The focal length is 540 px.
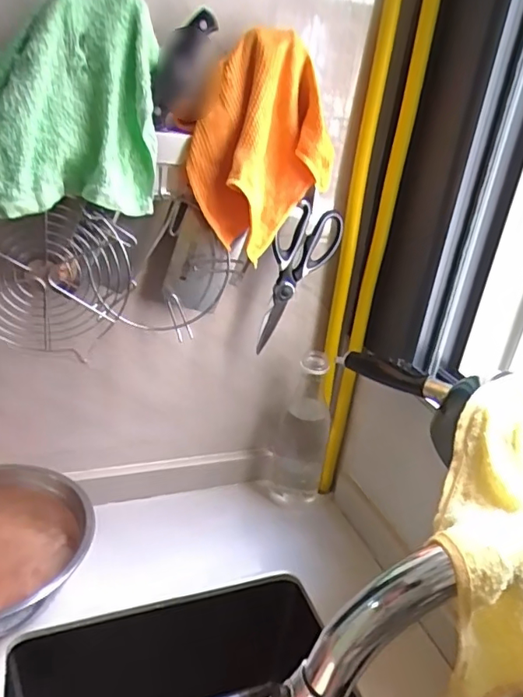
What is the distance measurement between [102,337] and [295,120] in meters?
0.325

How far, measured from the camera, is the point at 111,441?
74.8 centimetres

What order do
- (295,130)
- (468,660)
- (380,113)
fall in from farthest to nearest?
(380,113)
(295,130)
(468,660)

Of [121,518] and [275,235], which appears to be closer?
[275,235]

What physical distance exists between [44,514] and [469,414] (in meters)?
0.529

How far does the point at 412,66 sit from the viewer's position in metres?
0.617

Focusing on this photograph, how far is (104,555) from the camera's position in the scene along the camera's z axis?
680mm

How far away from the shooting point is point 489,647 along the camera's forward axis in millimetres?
300

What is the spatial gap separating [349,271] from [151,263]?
27.8cm

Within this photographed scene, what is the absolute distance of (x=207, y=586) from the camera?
0.679 meters

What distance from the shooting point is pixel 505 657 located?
30.4 centimetres

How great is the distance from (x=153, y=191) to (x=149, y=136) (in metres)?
0.071

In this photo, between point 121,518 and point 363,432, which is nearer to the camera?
point 121,518

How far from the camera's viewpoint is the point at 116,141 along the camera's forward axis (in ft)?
1.645

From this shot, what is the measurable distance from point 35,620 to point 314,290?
1.747ft

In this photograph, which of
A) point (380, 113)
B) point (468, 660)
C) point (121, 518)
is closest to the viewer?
point (468, 660)

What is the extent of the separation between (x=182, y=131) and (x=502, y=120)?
0.351 meters

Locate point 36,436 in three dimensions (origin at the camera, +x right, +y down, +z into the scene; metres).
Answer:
(-0.295, 0.116, 0.707)

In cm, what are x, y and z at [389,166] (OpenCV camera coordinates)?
(16.0, -22.8, 67.3)

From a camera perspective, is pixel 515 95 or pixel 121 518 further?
pixel 121 518

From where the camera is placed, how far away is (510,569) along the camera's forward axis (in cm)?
27.1

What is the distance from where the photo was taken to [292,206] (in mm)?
633

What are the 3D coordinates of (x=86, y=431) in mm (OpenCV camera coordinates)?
(-232, 110, 716)
